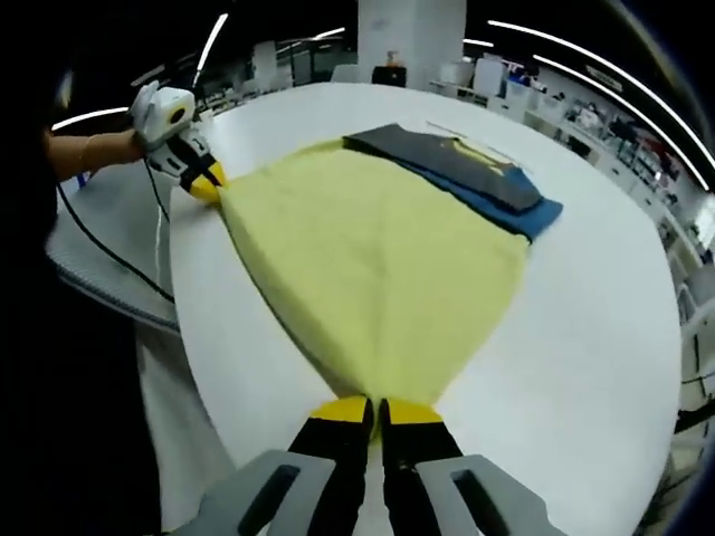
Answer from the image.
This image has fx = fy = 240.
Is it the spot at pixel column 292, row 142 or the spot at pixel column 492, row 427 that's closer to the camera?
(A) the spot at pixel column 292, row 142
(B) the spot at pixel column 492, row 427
B
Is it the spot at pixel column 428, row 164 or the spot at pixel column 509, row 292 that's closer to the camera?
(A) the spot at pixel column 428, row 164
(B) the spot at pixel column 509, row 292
B
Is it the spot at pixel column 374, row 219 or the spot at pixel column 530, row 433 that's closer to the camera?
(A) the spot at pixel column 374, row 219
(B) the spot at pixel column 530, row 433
B
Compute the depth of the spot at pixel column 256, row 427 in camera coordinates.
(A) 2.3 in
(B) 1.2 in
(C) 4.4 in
C
